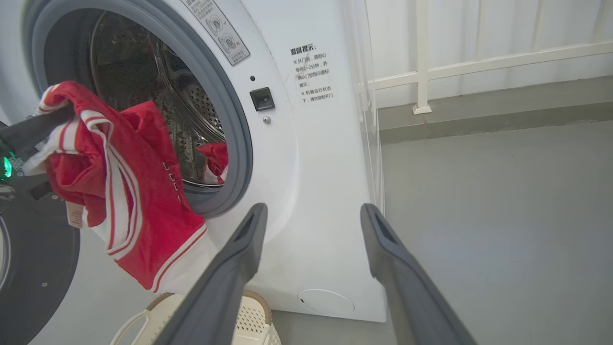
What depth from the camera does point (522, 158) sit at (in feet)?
2.199

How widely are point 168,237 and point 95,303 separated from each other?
24.93 inches

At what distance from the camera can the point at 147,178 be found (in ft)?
0.948

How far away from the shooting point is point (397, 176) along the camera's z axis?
2.503 ft

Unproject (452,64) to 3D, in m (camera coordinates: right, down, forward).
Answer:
(0.515, -0.379, 0.810)

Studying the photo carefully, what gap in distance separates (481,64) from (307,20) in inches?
34.91

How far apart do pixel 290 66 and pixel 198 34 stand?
0.101m

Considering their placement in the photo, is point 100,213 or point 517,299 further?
point 517,299

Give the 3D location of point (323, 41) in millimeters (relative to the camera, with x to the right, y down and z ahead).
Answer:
(13, -99, 176)

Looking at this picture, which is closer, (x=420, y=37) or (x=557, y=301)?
(x=557, y=301)

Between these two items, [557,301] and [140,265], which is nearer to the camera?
[140,265]

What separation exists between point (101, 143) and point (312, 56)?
0.241 m

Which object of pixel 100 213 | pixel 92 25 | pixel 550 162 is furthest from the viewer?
pixel 550 162

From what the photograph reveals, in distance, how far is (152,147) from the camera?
30.1 cm

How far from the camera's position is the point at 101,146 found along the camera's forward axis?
0.245 metres

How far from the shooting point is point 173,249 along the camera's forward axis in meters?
0.315

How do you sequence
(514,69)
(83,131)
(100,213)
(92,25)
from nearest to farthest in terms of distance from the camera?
1. (83,131)
2. (100,213)
3. (92,25)
4. (514,69)

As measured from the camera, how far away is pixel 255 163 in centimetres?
28.9

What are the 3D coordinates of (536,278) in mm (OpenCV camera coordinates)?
(432, 201, 418)

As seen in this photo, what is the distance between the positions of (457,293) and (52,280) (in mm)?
717

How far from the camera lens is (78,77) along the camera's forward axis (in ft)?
1.098

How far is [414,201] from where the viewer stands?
0.661 meters

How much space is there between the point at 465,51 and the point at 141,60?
97.3 centimetres
